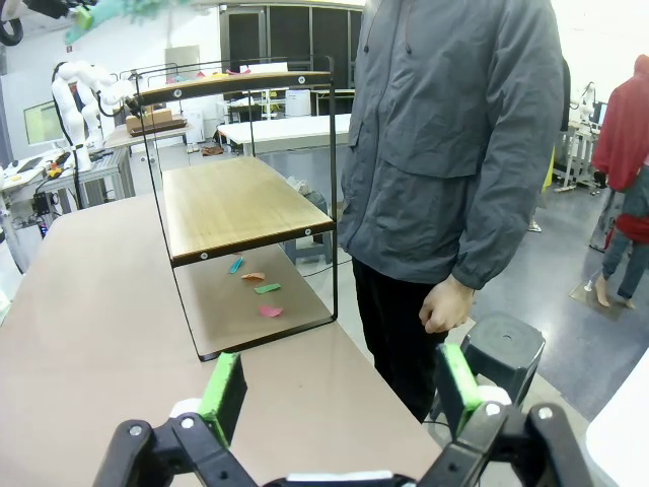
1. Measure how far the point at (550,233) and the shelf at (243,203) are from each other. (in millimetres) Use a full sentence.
Measured point to point, the point at (550,233) and the shelf at (243,203) are 2776 mm apart.
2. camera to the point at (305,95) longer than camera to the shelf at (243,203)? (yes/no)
Yes
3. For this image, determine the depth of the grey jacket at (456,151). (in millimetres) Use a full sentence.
The grey jacket at (456,151) sits 521 mm from the camera.
